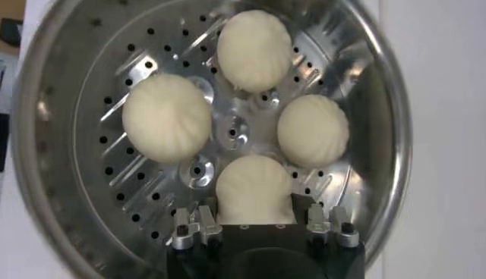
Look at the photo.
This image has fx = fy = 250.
**Question:** check: width of the others < 10 cm? Yes or no?
**Answer:** Yes.

